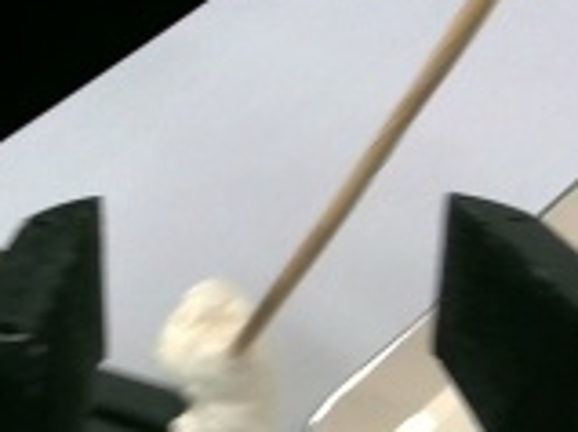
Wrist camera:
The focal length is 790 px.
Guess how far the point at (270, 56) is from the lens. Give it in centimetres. 40.5
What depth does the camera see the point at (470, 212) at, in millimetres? 95
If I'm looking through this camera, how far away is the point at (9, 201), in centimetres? 39.8
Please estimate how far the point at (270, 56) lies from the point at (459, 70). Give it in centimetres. 11.5
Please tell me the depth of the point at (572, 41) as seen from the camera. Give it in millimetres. 305
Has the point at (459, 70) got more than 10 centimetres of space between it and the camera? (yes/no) yes
